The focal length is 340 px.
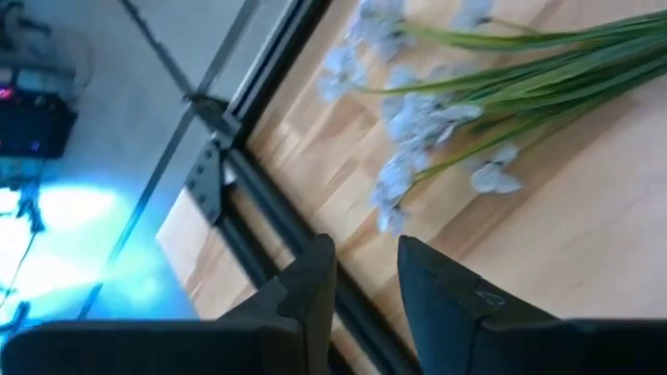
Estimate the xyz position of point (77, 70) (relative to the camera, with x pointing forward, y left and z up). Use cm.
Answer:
(235.4, 182.6, 84.9)

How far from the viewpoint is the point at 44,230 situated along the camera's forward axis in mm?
2760

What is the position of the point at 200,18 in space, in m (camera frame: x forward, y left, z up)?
(1.647, 0.669, 0.849)

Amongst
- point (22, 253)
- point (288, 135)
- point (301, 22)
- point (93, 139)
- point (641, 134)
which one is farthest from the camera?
point (22, 253)

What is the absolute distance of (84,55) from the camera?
2295 millimetres

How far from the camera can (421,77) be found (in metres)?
0.231

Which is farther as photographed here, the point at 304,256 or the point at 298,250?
the point at 298,250

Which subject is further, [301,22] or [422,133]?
[301,22]

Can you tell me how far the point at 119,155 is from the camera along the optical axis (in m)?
2.089

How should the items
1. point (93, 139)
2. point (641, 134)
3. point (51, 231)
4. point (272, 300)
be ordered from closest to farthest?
point (272, 300), point (641, 134), point (93, 139), point (51, 231)

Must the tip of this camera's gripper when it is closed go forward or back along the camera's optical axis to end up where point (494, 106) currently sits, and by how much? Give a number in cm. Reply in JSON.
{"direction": "forward", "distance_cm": 7.9}

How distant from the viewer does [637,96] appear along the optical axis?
0.564ft

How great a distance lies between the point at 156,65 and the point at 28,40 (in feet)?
4.957

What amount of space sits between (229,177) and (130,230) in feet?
6.918

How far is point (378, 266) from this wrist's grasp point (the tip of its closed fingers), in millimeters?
150

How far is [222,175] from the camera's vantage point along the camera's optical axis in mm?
312

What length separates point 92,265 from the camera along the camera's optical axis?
2.325 m

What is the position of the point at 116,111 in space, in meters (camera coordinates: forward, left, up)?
(2.095, 1.380, 0.493)

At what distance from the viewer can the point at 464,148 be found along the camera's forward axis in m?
0.210

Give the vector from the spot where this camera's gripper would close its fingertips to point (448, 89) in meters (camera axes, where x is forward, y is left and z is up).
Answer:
(0.083, -0.054, 0.077)

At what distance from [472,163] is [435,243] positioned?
0.060 m

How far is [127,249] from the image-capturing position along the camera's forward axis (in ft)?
6.797

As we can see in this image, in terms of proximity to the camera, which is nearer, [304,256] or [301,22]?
[304,256]

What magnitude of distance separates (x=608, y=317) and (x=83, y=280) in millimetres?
3017

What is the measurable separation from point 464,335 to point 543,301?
171 millimetres

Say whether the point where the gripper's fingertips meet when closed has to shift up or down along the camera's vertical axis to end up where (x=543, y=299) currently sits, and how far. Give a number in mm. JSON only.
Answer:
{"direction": "down", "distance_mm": 45}

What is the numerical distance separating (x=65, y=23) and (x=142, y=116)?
1.260 metres
